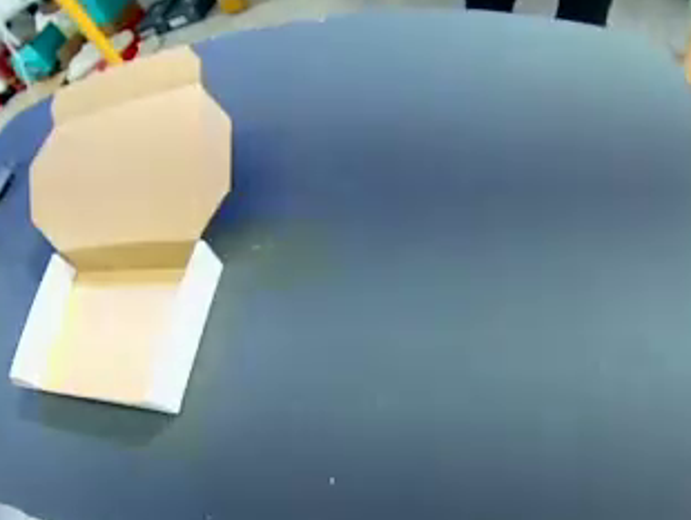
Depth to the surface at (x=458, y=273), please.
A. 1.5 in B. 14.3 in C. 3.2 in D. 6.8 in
B
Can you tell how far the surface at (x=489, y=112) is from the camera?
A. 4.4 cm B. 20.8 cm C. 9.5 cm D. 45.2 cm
D
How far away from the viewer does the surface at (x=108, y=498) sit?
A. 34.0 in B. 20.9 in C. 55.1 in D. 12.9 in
D
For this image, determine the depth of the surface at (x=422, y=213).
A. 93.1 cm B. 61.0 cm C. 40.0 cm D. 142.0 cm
C
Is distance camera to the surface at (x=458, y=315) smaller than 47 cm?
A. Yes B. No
A
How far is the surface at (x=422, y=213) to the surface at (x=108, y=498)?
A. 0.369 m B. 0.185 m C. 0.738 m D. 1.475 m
A
